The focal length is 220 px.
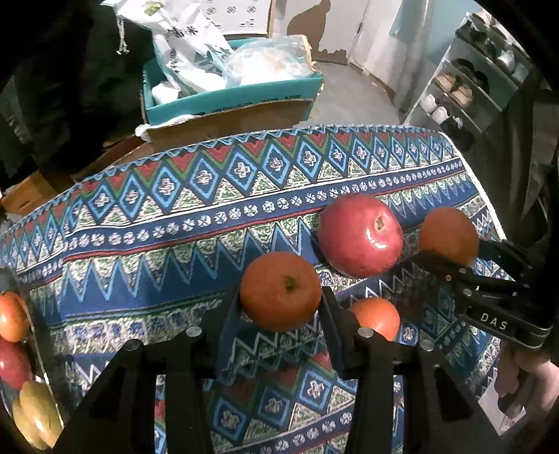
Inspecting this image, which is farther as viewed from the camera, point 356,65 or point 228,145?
point 356,65

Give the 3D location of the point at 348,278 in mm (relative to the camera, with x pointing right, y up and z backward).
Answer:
(64, -39, -186)

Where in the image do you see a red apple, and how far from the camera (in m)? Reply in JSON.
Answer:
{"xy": [360, 235], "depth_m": 0.145}

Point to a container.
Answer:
(35, 349)

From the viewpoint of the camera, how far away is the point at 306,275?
106 millimetres

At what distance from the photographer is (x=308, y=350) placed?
0.509 feet

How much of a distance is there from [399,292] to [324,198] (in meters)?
0.12

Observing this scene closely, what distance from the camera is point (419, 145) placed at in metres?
0.27

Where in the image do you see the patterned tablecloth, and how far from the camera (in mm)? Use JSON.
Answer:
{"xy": [174, 244], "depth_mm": 164}

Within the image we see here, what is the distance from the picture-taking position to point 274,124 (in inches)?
16.72

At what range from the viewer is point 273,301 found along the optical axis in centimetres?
9.6

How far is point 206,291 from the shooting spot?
15.8 cm

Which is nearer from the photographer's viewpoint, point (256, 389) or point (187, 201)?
point (256, 389)

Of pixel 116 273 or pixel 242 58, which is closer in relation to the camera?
pixel 116 273

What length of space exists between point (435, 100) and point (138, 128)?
3.948 ft

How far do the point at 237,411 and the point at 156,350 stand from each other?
0.11 metres

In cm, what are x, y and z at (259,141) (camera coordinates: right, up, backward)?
(-1.9, 9.5, -20.3)

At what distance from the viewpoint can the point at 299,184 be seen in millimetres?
207

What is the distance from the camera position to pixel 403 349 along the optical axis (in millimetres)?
63

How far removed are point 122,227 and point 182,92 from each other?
333 millimetres

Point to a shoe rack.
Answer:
[465,91]
